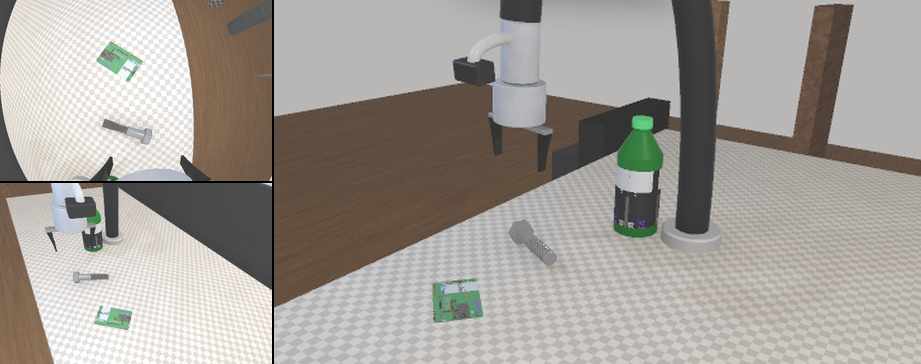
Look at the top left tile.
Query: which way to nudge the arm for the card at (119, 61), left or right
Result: left
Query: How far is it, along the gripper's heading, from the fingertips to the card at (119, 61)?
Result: 4.8 in
